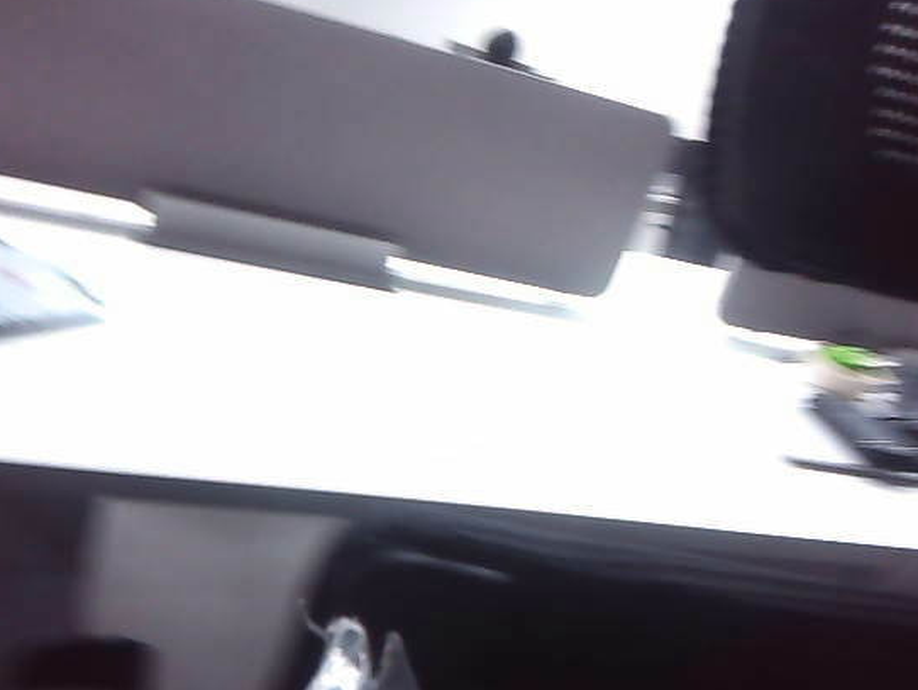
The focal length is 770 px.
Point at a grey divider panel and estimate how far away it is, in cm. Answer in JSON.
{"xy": [314, 136], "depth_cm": 112.1}
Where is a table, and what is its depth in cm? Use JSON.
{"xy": [398, 407], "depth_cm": 75.4}
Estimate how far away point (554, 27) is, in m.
2.476
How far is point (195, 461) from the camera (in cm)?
56.4
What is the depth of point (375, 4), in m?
2.423
